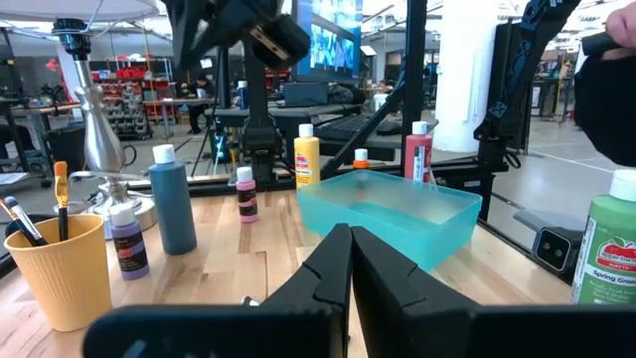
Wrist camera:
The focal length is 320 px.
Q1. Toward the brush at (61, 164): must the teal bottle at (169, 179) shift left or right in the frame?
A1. left

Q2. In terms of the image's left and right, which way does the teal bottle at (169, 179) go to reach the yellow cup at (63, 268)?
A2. left

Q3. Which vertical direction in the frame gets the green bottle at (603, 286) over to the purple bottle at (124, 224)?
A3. up

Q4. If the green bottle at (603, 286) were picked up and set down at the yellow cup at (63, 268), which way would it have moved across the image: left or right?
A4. left

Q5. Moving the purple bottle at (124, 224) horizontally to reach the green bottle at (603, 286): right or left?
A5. right

